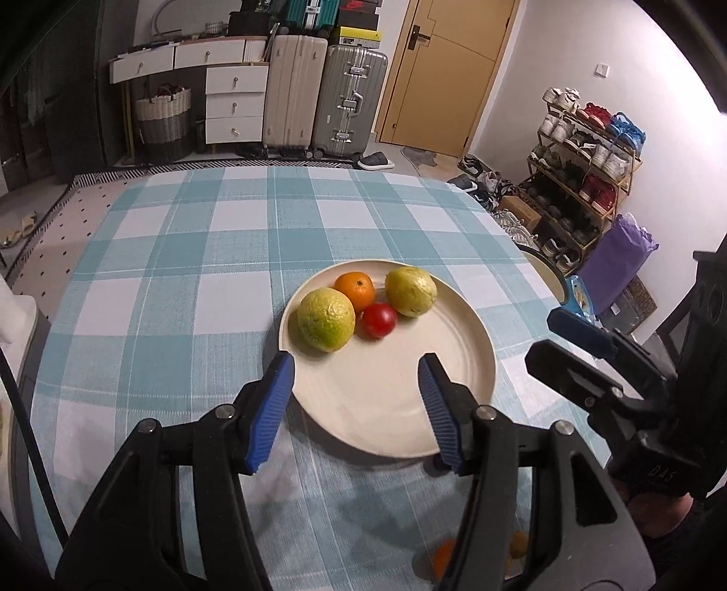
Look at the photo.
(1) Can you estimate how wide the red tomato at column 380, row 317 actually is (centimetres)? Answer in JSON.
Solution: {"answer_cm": 3.0}
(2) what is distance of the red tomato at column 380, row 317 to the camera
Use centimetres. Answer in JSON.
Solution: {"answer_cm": 23.8}
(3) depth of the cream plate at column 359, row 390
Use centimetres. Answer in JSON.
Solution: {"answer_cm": 21.4}
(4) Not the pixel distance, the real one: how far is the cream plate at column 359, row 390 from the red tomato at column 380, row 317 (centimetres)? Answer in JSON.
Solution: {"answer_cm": 6.5}
